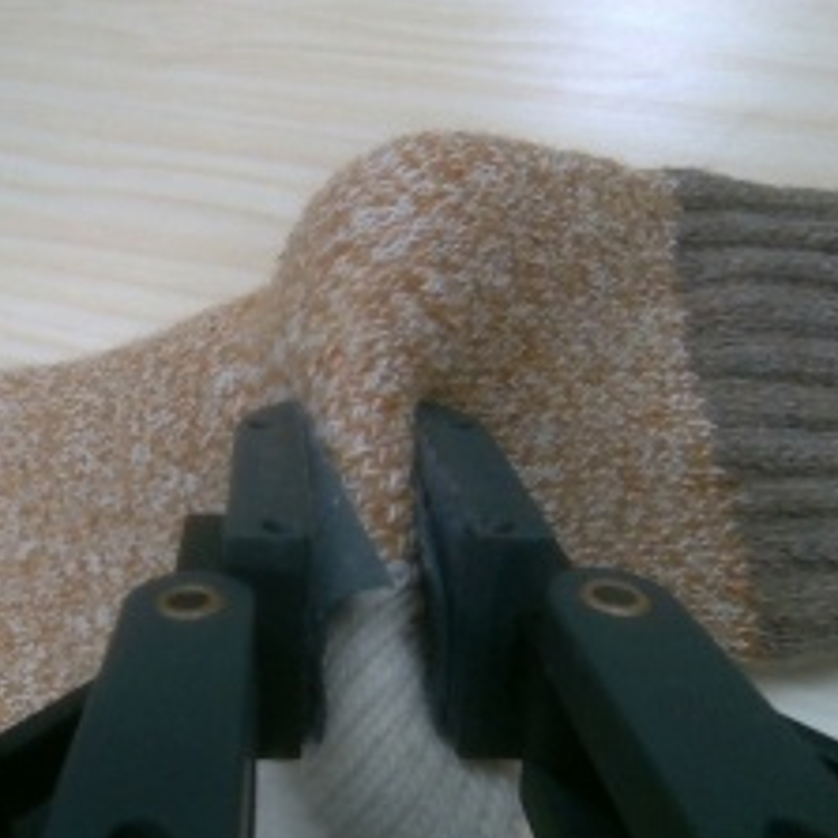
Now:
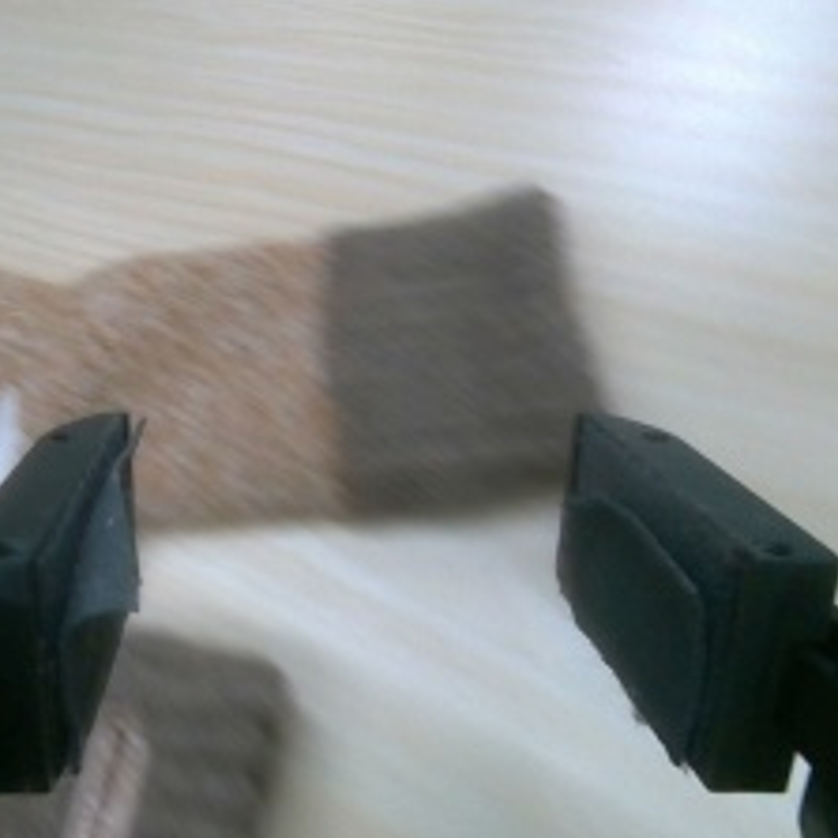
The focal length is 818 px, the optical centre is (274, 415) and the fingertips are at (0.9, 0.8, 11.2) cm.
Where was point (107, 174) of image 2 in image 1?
[38, 250]
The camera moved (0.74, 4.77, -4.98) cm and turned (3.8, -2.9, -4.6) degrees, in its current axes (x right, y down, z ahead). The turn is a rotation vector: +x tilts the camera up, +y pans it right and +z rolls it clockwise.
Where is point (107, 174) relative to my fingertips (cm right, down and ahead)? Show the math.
In image 1: (38, 250)
Lens distortion: small
Corrected for the turn = (38, 250) rotated by (-3.8, 2.9, 4.6) degrees = (96, 291)
Shift in y = 291 − 174 = 117 px
Pixels from centre = 291 − 415 = -124 px
Depth = (focal length × move down − pixels from centre × move ahead) / shift = (818 × 4.77 − (-124) × (-4.98)) / 117 = (3901.86 − 617.52) / 117 = 3284.34 / 117 = 28.1 cm
Right of the camera = (x − centre x) × depth / focal length = (107 − 274) × 28.1 / 818 = -5.7 cm
Down from the camera = (y − centre y) × depth / focal length = (174 − 415) × 28.1 / 818 = -8.3 cm
From the fingertips = (right, down, depth) − fingertips = (-5.7, -8.3, 28.1) − (0.9, 0.8, 11.2) = (-6.6, -9.1, 16.9) cm
Between the fingers? no
